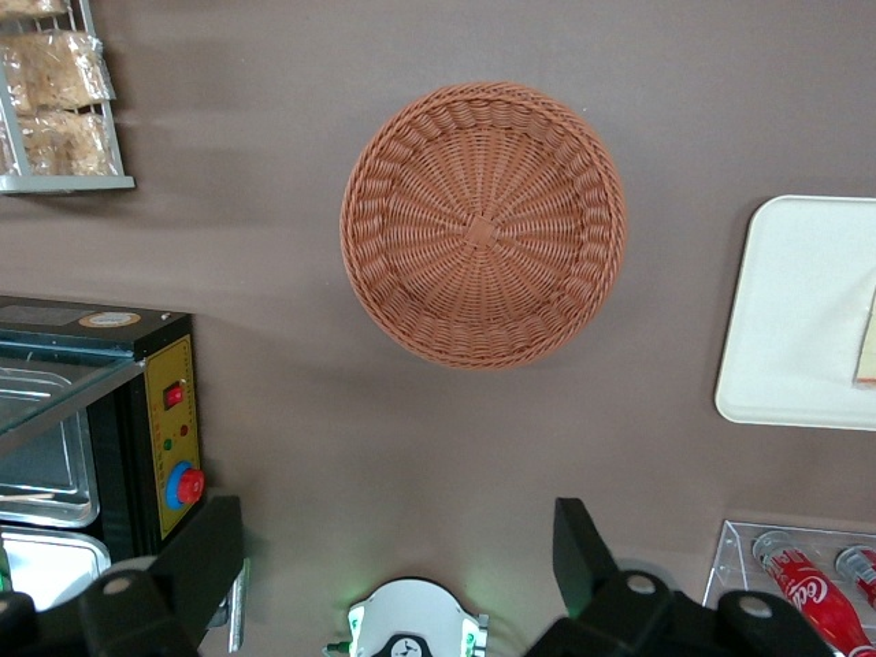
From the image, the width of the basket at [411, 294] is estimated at 292 millimeters.
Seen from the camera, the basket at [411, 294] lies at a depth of 613 millimeters.
